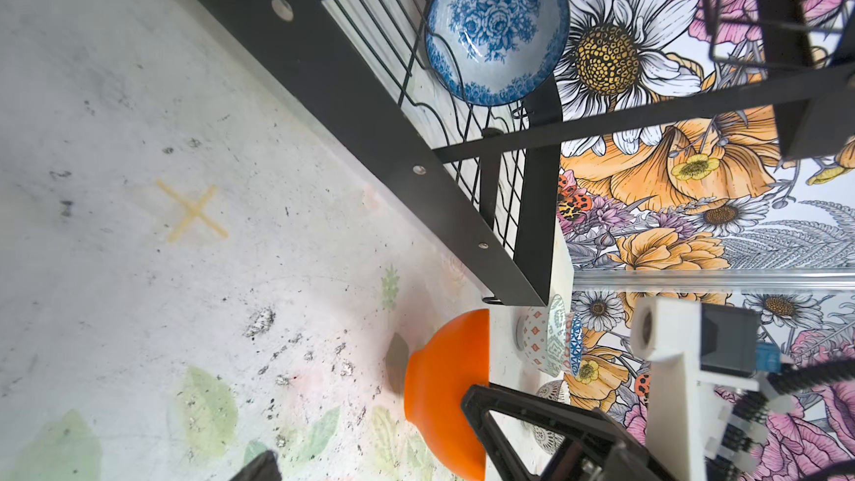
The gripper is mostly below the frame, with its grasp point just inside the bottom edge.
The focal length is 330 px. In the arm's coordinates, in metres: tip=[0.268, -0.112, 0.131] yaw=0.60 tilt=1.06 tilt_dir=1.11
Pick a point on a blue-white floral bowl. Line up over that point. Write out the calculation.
Blue-white floral bowl: pixel (495, 49)
Going straight down, the gripper lands at: (229, 389)
Gap right in the picture ≈ 0.224 m
Gap up in the picture ≈ 0.258 m
Picture right, in the arm's axes = (cos(yaw), sin(yaw)) = (cos(0.60), sin(0.60)) = (0.825, 0.565)
Picture up, in the arm's axes = (-sin(yaw), cos(yaw)) = (-0.565, 0.825)
Move = gap right * picture right + gap up * picture up = 0.224 * (0.825, 0.565) + 0.258 * (-0.565, 0.825) = (0.039, 0.339) m
New position = tip + move = (0.268, -0.112) + (0.039, 0.339) = (0.307, 0.227) m
Length of the move = sqrt(0.039^2 + 0.339^2) = 0.341 m
Lined up before moving (within 0.02 m)? 0.341 >= 0.02, so no
